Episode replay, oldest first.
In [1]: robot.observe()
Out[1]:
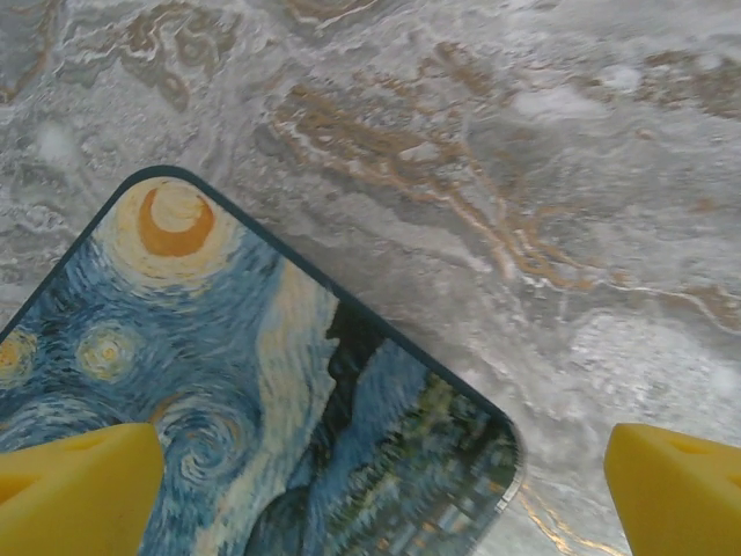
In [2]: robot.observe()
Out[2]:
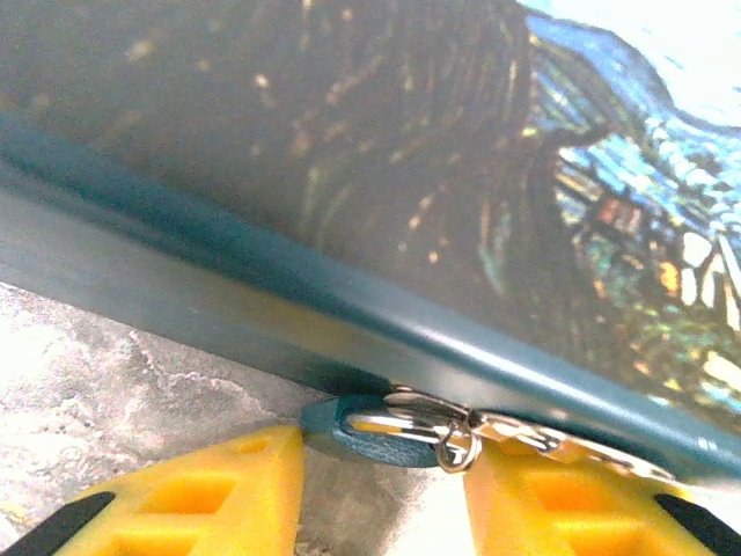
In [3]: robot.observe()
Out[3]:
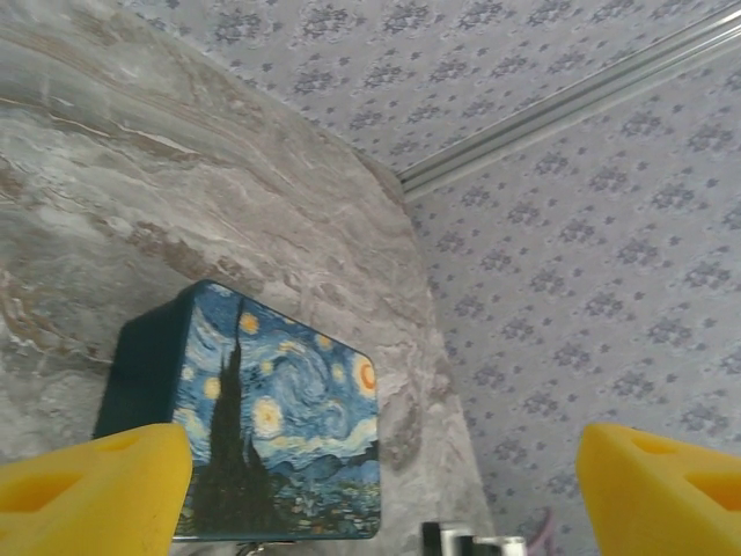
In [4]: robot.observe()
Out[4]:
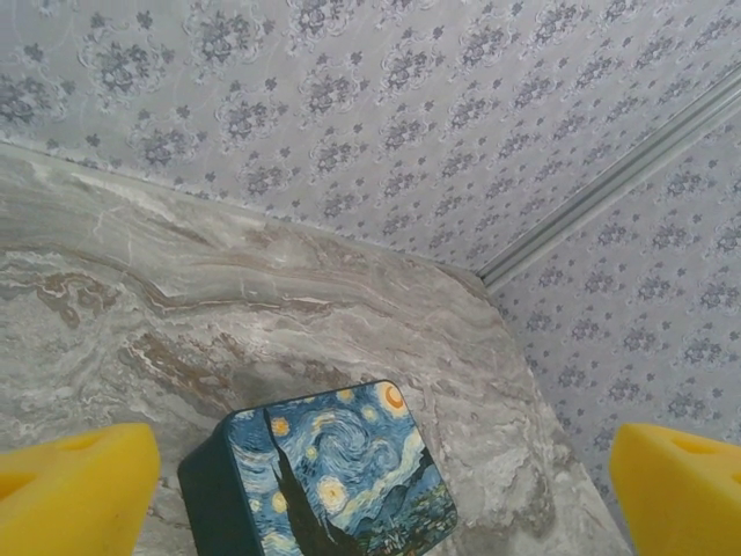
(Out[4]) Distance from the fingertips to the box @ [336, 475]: 24 cm.
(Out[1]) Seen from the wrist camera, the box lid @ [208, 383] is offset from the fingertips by 4 cm to the left.
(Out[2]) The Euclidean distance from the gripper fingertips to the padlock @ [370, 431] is 2 cm.
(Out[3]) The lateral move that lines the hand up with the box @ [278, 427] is 6 cm to the left.
